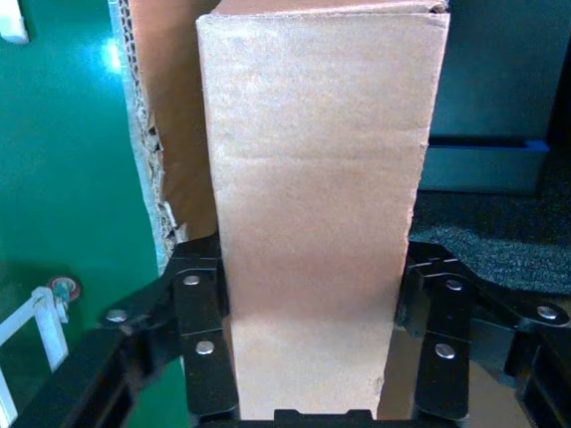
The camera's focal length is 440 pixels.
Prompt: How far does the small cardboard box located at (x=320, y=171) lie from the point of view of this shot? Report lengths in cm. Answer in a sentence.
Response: The range from the camera to the small cardboard box located at (x=320, y=171) is 11.4cm.

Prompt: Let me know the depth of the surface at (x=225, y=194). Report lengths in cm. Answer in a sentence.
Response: Seen from the camera, the surface at (x=225, y=194) lies at a depth of 11.8cm.

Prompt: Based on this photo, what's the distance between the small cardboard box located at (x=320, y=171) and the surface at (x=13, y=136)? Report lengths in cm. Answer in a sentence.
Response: The straight-line distance between the small cardboard box located at (x=320, y=171) and the surface at (x=13, y=136) is 104.1cm.

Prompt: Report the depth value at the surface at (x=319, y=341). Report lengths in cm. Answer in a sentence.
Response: In camera coordinates, the surface at (x=319, y=341) has a depth of 14.2cm.

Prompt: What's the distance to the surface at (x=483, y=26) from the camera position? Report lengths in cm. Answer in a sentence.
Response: The surface at (x=483, y=26) is at a depth of 36.0cm.

